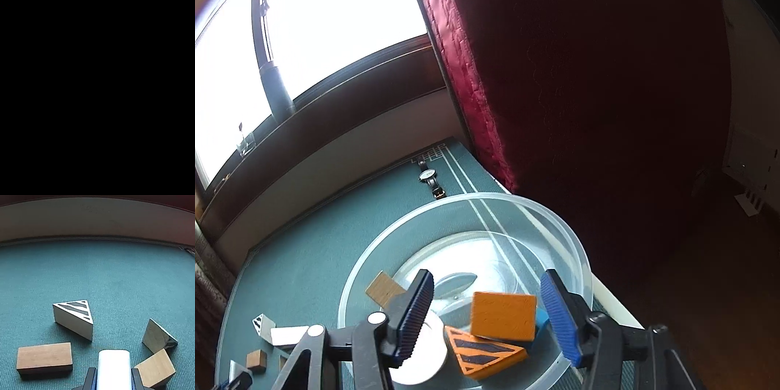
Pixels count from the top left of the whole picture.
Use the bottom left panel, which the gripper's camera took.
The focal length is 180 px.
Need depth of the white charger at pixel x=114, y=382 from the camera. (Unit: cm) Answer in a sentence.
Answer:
The depth is 9 cm.
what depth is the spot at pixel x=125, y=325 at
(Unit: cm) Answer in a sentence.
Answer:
Its depth is about 23 cm.
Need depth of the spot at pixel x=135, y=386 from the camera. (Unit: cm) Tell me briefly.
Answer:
Looks like 9 cm.
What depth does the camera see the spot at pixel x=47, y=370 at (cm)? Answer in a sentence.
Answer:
It's about 16 cm away.
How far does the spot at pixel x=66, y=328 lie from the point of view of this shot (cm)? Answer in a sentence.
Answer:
That's 22 cm.
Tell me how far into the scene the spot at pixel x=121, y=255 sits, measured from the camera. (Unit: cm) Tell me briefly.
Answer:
About 41 cm.
